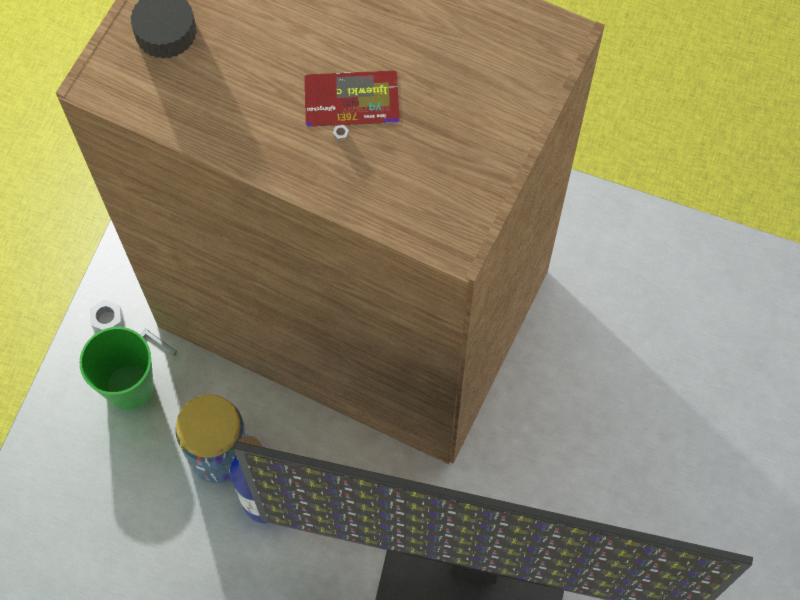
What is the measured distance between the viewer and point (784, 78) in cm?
281.2

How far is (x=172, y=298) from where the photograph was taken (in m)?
1.819

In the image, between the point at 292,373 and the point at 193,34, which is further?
the point at 292,373

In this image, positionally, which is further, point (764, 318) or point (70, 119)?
point (764, 318)

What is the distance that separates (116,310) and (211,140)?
0.624m

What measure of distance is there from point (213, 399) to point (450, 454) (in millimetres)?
298

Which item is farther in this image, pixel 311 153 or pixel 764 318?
pixel 764 318

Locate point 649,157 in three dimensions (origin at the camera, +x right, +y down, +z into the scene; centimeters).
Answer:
(45.2, -25.8, 275.4)

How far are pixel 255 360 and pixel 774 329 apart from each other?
0.670 meters

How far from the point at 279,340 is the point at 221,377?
0.207 metres

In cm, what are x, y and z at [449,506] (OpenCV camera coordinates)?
(4.8, 20.2, 148.8)

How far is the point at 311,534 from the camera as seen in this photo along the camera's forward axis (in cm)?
187.1

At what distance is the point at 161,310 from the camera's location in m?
1.891

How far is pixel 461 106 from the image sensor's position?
1397mm

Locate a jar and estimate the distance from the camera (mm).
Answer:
(209,436), 1786 mm

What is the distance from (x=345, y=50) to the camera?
4.655ft

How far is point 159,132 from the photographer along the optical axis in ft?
4.555

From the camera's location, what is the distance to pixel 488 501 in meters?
1.454

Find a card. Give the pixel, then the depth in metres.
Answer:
(351, 98), 1.400 metres
